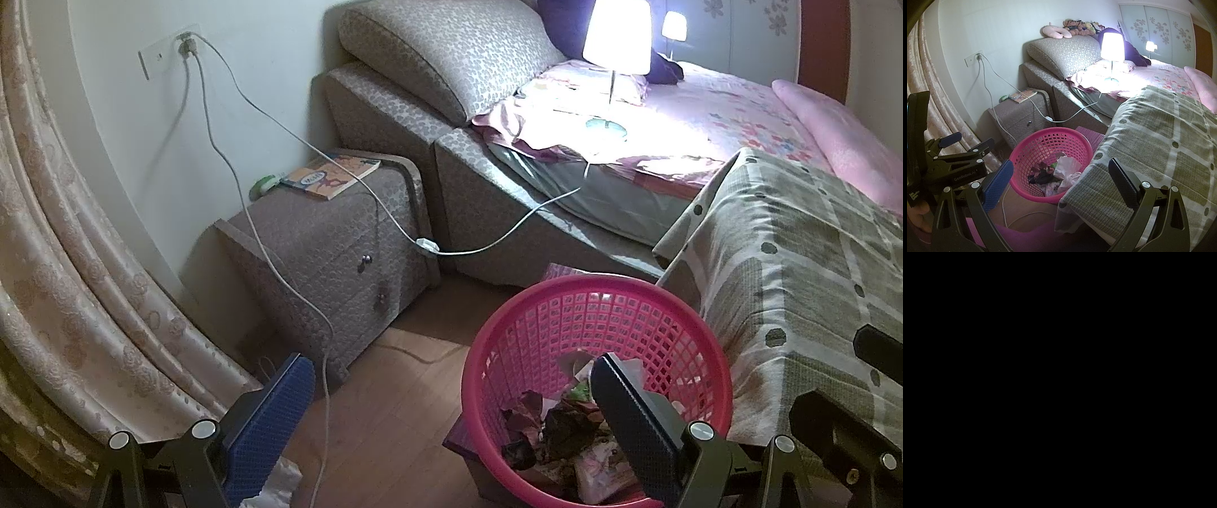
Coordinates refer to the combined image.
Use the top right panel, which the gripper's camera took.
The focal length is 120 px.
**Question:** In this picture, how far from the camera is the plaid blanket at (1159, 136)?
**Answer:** 17.1 cm.

